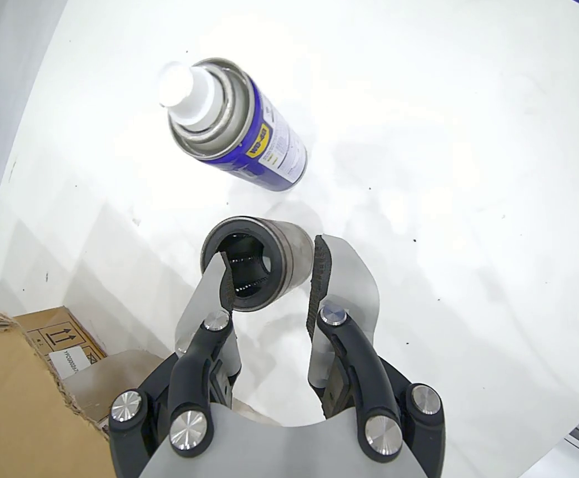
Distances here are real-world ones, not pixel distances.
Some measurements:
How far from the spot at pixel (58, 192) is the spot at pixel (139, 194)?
Approximately 11.3 cm.
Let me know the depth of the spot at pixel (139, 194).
Approximately 25.4 cm.
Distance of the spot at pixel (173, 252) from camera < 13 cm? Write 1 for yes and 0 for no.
0
